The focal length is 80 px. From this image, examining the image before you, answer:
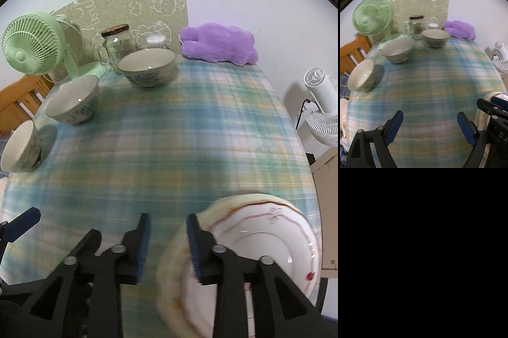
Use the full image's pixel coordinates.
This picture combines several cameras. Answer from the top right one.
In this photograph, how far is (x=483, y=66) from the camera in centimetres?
28.4

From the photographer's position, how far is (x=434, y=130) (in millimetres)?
173

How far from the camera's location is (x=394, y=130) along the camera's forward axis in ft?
0.251

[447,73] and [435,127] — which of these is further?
[447,73]

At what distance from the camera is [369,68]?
0.767 feet

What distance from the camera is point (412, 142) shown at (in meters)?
0.159

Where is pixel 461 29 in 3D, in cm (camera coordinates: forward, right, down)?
(35.7, 21.7, -33.5)

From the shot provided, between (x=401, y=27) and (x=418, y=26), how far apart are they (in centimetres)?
17.8

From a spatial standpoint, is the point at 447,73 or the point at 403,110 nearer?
the point at 403,110

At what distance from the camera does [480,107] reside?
0.106 meters

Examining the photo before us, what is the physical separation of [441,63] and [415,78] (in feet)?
0.379

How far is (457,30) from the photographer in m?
0.366

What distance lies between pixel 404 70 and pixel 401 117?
203mm

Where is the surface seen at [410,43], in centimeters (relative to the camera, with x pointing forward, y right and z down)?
(27.8, -5.6, -15.9)

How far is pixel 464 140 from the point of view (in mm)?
150

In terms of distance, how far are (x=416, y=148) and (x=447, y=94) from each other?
173mm

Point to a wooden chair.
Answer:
(345, 54)

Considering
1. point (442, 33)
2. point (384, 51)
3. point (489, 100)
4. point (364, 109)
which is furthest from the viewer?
point (442, 33)
